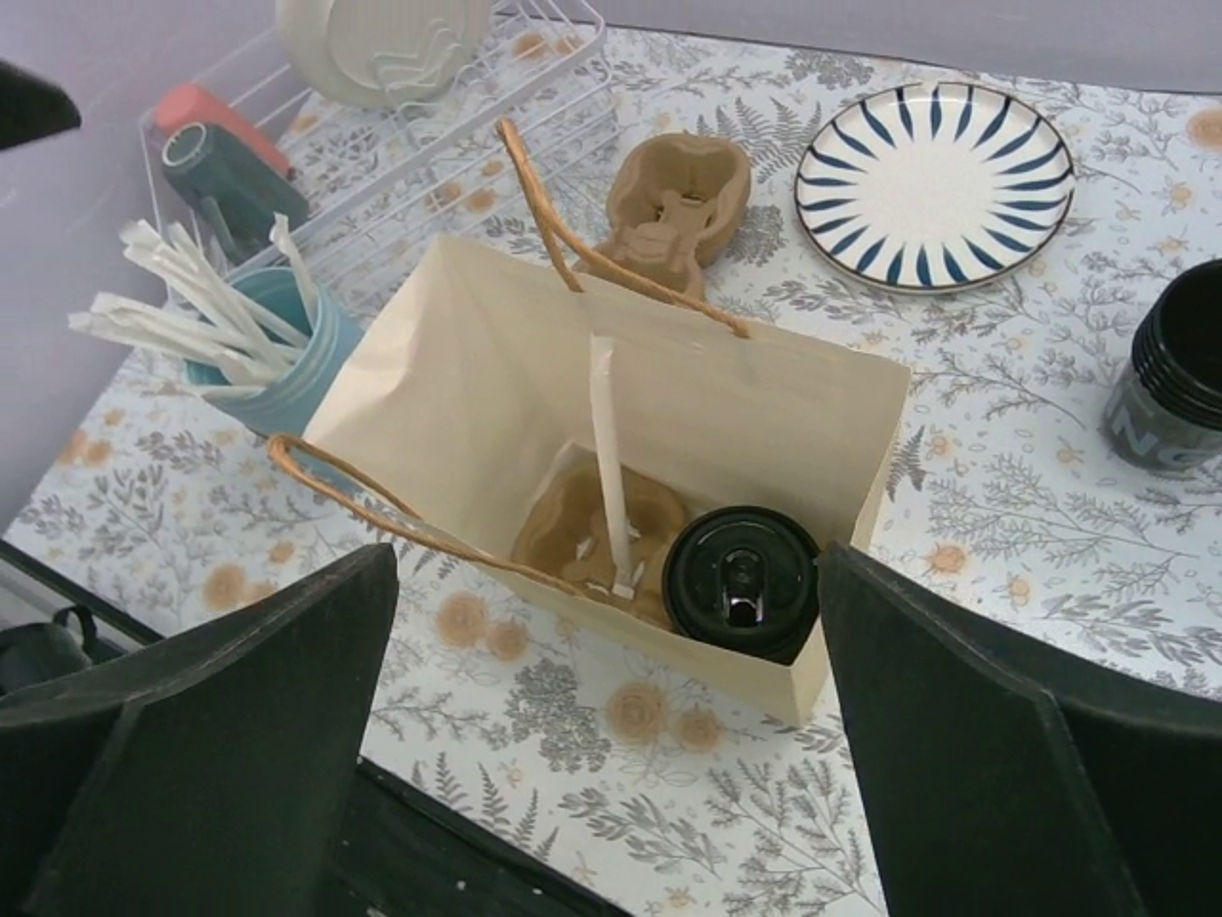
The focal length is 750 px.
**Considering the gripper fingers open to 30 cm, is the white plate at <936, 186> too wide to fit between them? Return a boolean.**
false

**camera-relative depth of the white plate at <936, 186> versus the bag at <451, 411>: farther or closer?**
farther

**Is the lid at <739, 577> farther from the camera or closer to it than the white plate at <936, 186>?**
closer

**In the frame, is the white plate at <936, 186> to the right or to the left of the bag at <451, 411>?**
right

